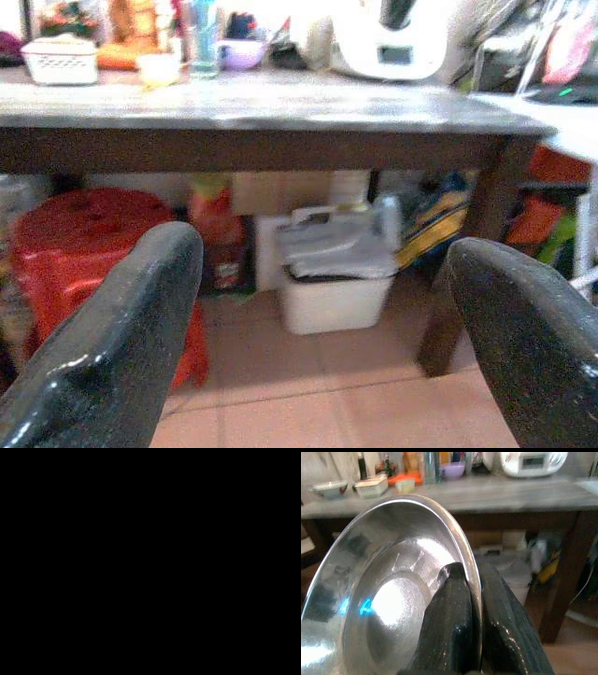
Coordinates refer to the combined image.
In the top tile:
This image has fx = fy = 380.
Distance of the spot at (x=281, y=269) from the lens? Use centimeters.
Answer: Roughly 99.7 cm from the viewpoint.
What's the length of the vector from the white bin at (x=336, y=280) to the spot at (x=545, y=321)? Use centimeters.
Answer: Somewhere around 93.4 cm.
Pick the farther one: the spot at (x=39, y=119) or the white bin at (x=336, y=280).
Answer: The white bin at (x=336, y=280) is the farther one.
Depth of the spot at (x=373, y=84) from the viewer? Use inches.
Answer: I'd estimate 34.1 in.
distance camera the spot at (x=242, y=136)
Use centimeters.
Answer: I'd say 53.9 cm.
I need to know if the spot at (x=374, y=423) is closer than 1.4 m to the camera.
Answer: Yes.
